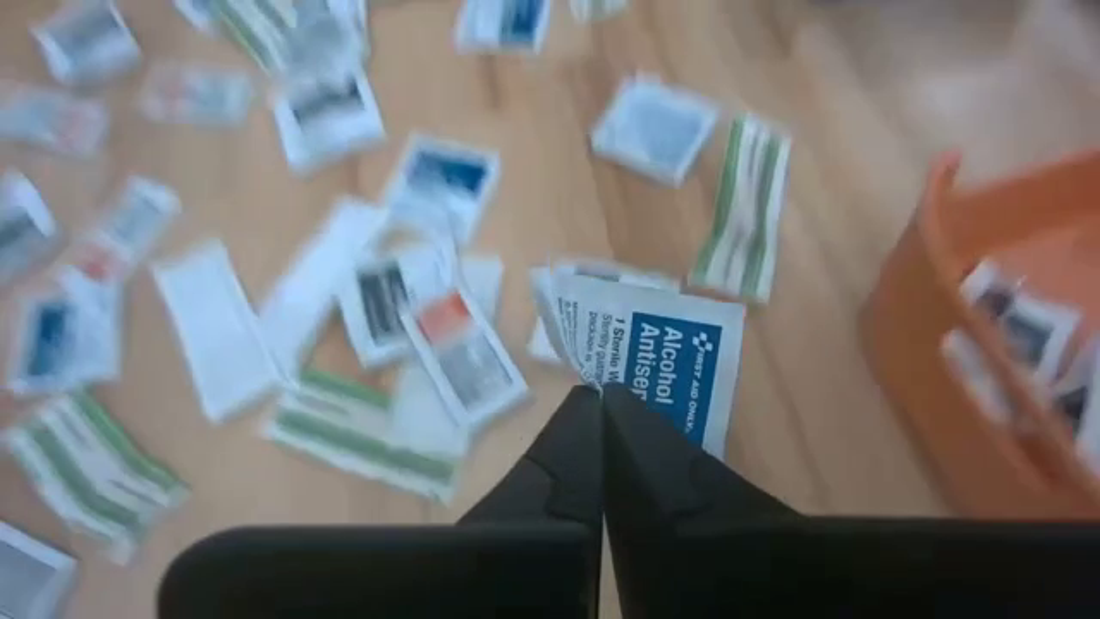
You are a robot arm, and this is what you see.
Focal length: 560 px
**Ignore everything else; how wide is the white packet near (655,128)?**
5.0 cm

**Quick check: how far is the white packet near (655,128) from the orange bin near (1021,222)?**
15.3 cm

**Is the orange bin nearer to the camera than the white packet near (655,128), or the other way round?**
The orange bin

